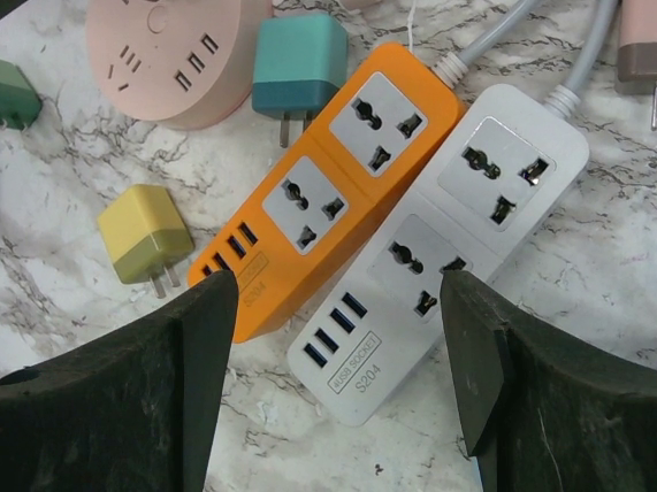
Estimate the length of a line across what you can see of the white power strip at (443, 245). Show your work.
True span: about 15.6 cm
Endpoints: (323, 403), (548, 110)
Apparent span = sqrt((548 - 323)^2 + (403 - 110)^2) = 369 px
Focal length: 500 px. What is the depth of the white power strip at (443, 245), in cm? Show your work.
Distance = focal length * true span / apparent span = 500 * 15.6 / 369 = 21.1 cm
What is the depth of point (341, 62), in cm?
23.9
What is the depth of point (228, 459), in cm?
28.4
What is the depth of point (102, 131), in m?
0.319
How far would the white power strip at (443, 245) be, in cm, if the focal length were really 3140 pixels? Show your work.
Distance = focal length * true span / apparent span = 3140 * 15.6 / 369 = 132.7 cm
